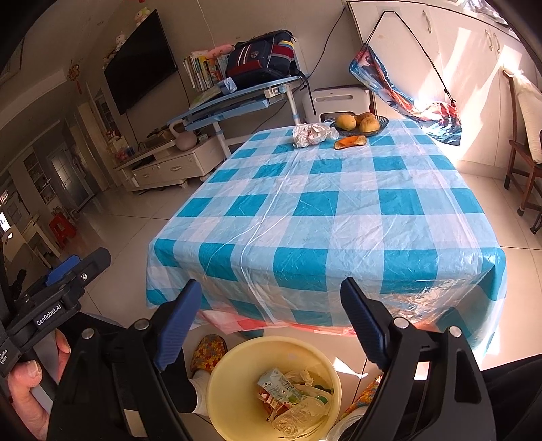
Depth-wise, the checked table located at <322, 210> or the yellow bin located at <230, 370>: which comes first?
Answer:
checked table
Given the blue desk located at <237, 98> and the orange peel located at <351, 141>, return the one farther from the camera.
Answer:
blue desk
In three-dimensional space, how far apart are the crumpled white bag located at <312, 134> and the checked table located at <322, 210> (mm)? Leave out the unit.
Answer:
254
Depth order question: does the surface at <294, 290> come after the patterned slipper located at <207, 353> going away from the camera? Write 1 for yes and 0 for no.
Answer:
0
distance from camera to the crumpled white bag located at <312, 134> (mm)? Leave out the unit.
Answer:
426
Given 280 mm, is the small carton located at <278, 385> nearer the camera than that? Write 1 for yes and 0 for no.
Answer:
0
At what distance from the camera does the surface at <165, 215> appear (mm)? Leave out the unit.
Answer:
1408
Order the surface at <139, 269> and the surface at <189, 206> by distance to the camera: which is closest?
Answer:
surface at <189, 206>
